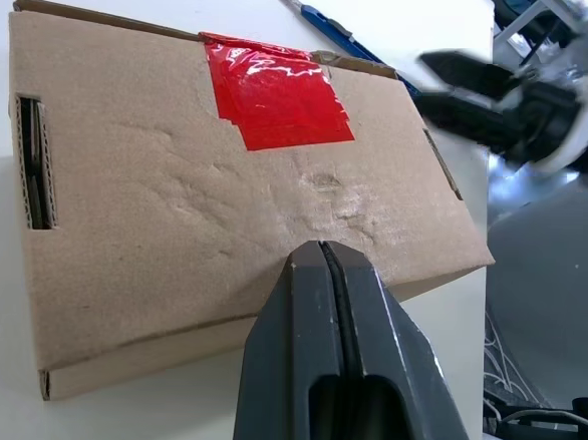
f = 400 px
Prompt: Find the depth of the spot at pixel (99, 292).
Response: The spot at pixel (99, 292) sits about 78 millimeters away.

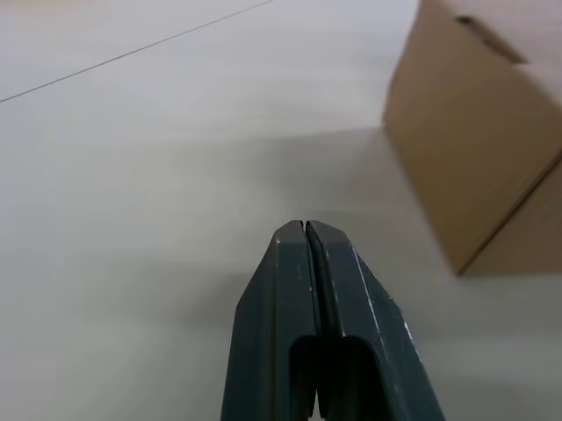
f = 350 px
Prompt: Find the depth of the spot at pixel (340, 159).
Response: The spot at pixel (340, 159) sits about 137 millimeters away.

